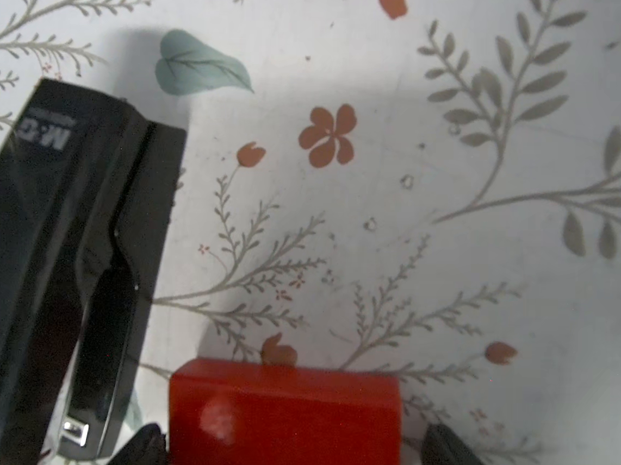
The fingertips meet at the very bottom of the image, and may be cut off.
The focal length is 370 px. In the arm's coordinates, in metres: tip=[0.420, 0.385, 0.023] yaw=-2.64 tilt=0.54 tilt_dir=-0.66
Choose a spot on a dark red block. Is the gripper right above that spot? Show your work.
Dark red block: at (283, 434)
Spot straight below the gripper: (300, 444)
Offset right in the image ≈ -0.003 m
Offset up in the image ≈ 0.005 m
Image right, in the arm's axes = (cos(yaw), sin(yaw)) = (cos(-2.64), sin(-2.64)) = (-0.877, -0.481)
Image up, in the arm's axes = (-sin(yaw), cos(yaw)) = (0.481, -0.877)
Move = offset right · image right + offset up · image up = -0.003 · (-0.877, -0.481) + 0.005 · (0.481, -0.877) = (0.005, -0.003) m
Goal = tip + move = (0.420, 0.385) + (0.005, -0.003) = (0.425, 0.382) m
Length of the move = √(0.005² + (-0.003)²) = 0.006 m
Lined up (within 0.02 m)? 0.006 < 0.02, so yes
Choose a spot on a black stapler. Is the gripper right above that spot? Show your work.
Black stapler: at (30, 312)
Spot straight below the gripper: (300, 444)
Offset right in the image ≈ -0.050 m
Offset up in the image ≈ 0.035 m
Image right, in the arm's axes = (cos(yaw), sin(yaw)) = (cos(-2.64), sin(-2.64)) = (-0.877, -0.481)
Image up, in the arm's axes = (-sin(yaw), cos(yaw)) = (0.481, -0.877)
Move = offset right · image right + offset up · image up = -0.050 · (-0.877, -0.481) + 0.035 · (0.481, -0.877) = (0.061, -0.007) m
Goal = tip + move = (0.420, 0.385) + (0.061, -0.007) = (0.481, 0.378) m
Length of the move = √(0.061² + (-0.007)²) = 0.061 m
Lined up (within 0.02 m)? 0.061 ≥ 0.02, so no
